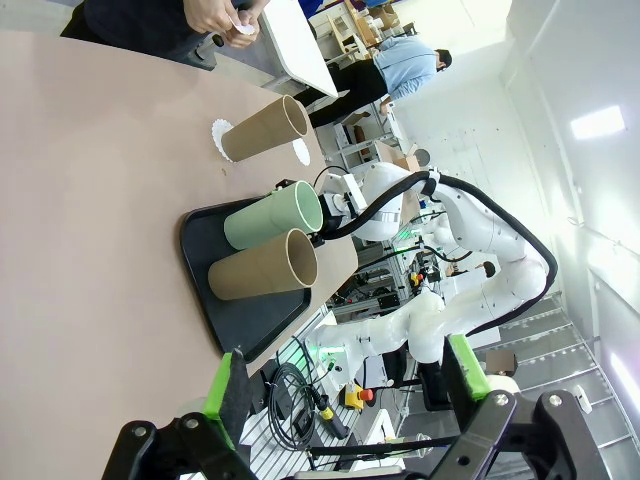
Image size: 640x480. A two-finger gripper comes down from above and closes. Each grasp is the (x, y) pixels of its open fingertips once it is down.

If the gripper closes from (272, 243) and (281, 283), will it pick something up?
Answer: No

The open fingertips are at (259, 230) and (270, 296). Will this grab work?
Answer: No

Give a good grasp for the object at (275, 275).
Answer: [[271, 233], [288, 294]]

